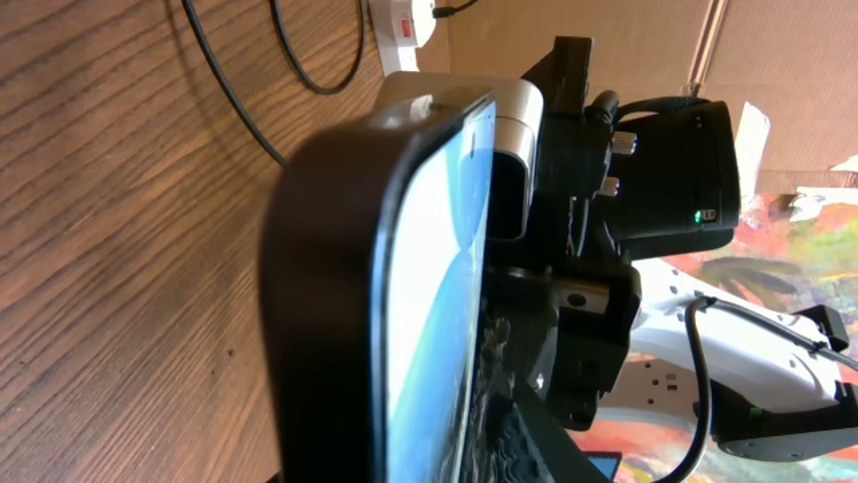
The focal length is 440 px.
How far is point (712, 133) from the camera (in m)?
0.18
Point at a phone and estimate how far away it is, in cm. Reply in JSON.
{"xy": [373, 232], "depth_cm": 3.6}
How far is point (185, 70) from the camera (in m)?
0.23
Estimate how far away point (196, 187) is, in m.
0.24
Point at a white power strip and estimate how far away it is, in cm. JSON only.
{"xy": [412, 24], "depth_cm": 44.1}
